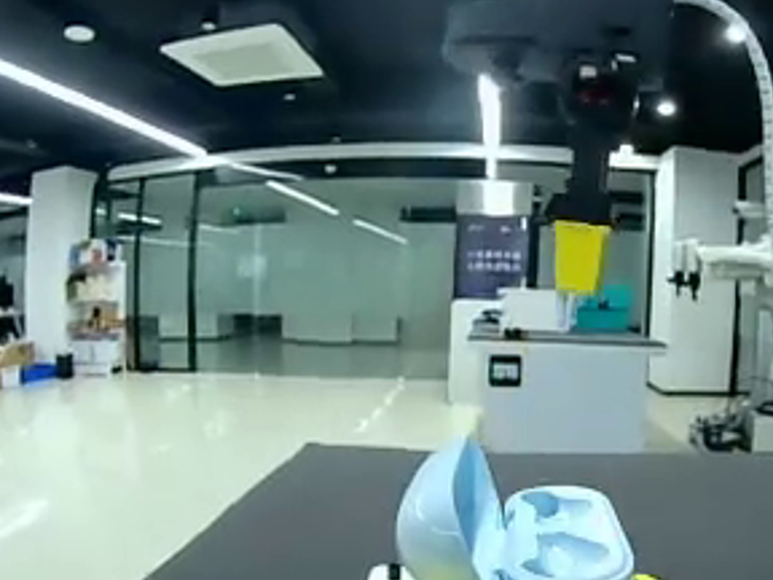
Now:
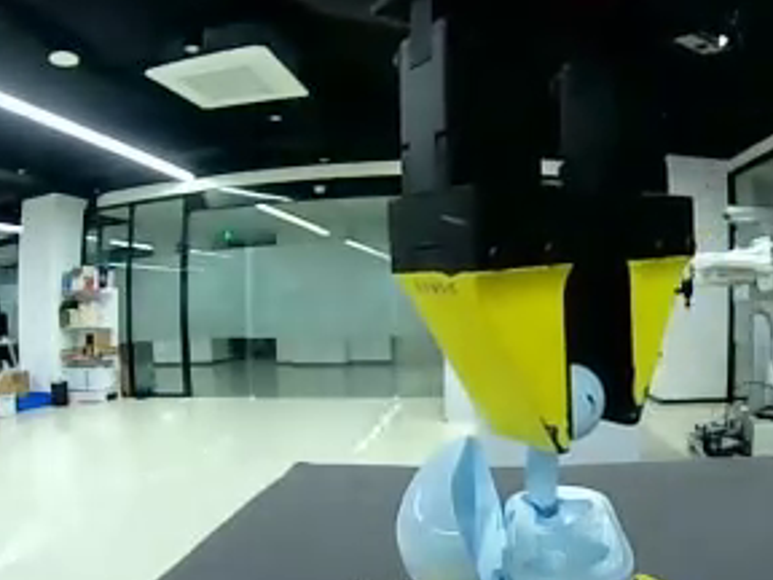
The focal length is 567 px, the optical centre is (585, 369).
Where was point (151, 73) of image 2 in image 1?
[166, 50]
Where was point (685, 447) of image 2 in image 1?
[687, 438]
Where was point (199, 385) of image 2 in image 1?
[205, 360]
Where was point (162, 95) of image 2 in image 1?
[176, 71]
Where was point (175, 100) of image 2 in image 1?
[189, 77]
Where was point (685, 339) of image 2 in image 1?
[690, 331]
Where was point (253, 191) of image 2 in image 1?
[264, 169]
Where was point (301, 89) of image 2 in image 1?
[316, 69]
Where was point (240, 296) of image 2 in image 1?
[248, 273]
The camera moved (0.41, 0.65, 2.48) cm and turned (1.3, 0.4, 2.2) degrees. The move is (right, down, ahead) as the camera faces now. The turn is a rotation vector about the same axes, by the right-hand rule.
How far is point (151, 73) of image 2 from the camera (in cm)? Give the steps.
Same point in image 1: (166, 50)
Lens distortion: too large to triangulate
Depth by eye ≈ 233.0 cm
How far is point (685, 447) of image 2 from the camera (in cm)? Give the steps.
Same point in image 1: (687, 438)
Lens distortion: small
Without the rotation = (687, 438) rotated by (-1.3, -0.4, -2.2) degrees = (686, 447)
Disparity in x = 686 - 685 = 1 px, too small to triangulate
Depth by eye ≈ 349.3 cm
